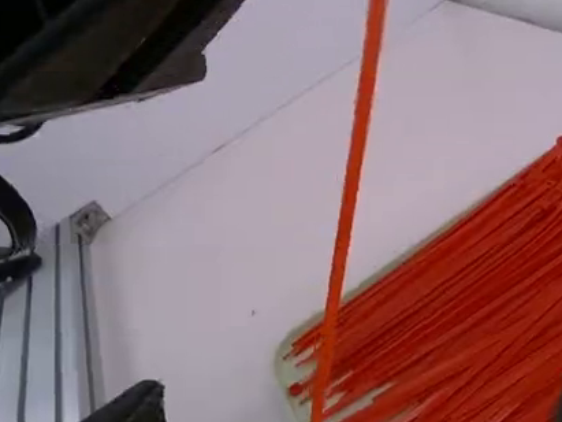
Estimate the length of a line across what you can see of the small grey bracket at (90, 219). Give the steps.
Actual span ≈ 4.8 cm
Opposite edges: (76, 233), (102, 208)
Span in pixels = √((102 - 76)² + (233 - 208)²) = 36 px
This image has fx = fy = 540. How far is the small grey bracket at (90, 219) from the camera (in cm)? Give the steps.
Distance from the camera = focal length × actual span / span in pixels = 540 × 4.8 / 36 = 72.0 cm
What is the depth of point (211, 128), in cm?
78.1
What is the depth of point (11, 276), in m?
0.675
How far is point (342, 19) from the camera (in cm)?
79.8
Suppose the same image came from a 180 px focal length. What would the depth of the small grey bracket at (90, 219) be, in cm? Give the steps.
Distance from the camera = focal length × actual span / span in pixels = 180 × 4.8 / 36 = 24.0 cm
